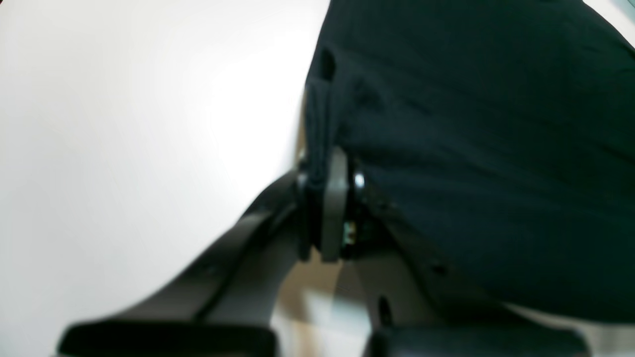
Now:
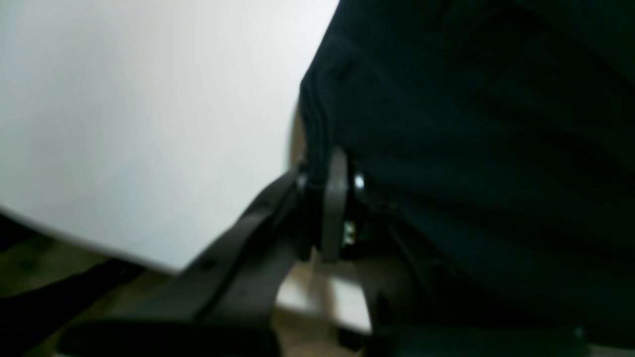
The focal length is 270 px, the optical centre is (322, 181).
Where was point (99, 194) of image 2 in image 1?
out of view
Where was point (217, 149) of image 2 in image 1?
out of view
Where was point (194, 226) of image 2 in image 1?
out of view
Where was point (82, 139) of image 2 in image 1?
out of view
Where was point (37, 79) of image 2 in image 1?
out of view
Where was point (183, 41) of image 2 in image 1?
out of view
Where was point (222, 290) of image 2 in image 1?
on the gripper
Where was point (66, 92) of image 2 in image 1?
out of view
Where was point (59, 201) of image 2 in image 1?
out of view
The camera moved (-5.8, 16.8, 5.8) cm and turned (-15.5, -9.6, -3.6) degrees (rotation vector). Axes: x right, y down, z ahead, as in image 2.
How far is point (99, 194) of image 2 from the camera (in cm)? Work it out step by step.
Same point in image 1: out of view, so can't triangulate
Depth ≈ 16.1 cm
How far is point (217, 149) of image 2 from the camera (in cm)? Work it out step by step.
Same point in image 1: out of view, so can't triangulate
Depth ≈ 15.9 cm
